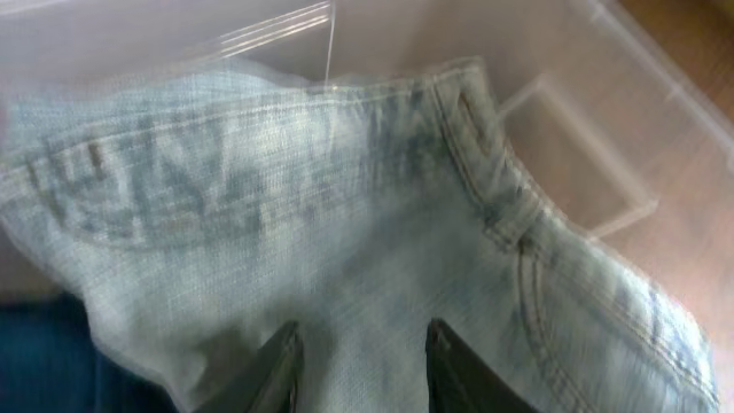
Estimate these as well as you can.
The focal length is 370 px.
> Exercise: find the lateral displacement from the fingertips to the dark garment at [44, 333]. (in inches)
left: 4.5in
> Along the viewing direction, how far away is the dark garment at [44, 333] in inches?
5.1in
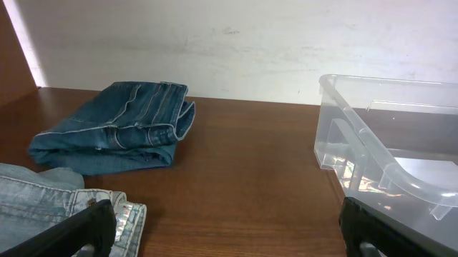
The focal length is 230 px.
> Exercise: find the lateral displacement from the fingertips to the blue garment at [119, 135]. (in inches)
left: 6.5in
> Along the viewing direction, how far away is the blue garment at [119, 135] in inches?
13.6in
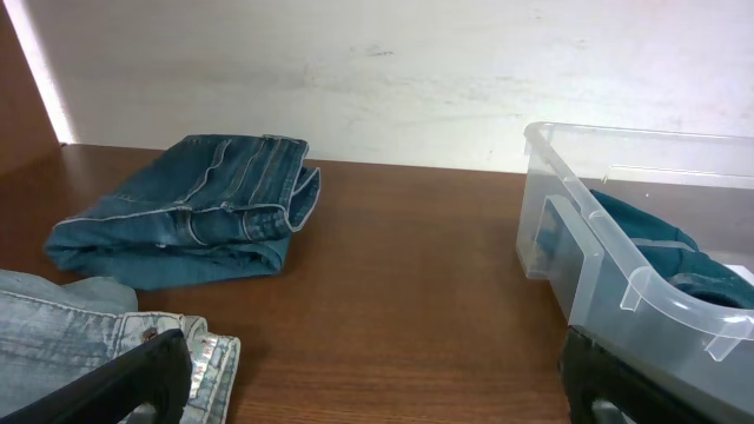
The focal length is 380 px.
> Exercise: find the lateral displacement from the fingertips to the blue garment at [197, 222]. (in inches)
left: 6.5in
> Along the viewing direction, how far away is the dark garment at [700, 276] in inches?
11.7in
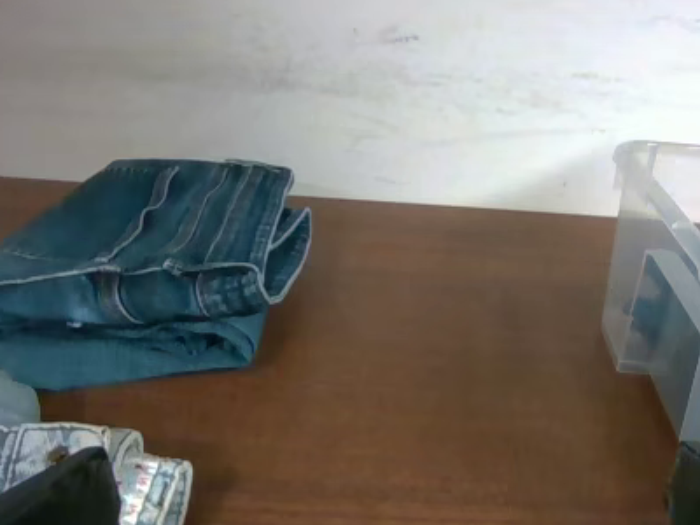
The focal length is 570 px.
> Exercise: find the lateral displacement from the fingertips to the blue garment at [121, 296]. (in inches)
left: 6.6in
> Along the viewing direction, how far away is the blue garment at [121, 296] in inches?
13.7in
